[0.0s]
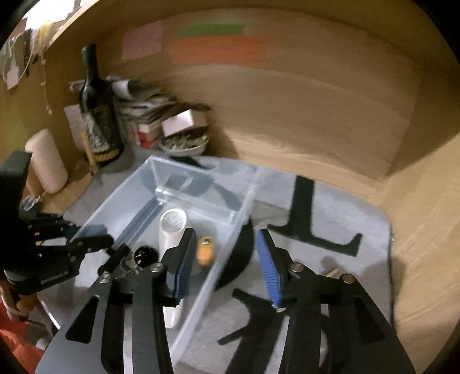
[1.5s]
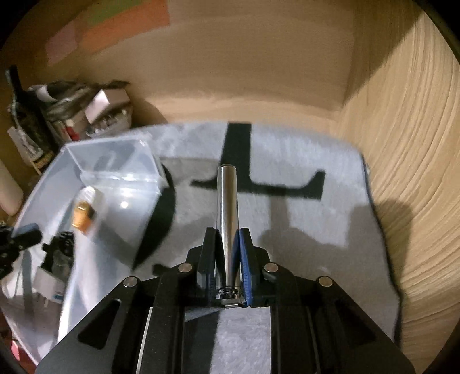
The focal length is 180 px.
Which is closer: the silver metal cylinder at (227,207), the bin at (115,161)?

The silver metal cylinder.

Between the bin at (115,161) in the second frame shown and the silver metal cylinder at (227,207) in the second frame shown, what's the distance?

~163 millimetres.

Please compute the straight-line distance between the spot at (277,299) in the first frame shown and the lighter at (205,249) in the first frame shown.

~87 millimetres.

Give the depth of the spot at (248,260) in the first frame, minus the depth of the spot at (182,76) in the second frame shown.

-49 millimetres.

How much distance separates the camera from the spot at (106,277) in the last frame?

~140 millimetres.

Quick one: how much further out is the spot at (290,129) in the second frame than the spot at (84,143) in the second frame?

~92 millimetres.

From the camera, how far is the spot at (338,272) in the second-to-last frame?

~197 millimetres.

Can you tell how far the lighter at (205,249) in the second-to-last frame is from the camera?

~142 millimetres.

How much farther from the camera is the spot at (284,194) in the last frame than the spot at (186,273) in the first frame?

118 millimetres.

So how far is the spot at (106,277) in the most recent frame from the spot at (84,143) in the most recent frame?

~165 millimetres.

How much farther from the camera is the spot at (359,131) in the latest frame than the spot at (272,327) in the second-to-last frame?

58 millimetres.

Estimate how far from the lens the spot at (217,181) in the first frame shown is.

~225 millimetres.

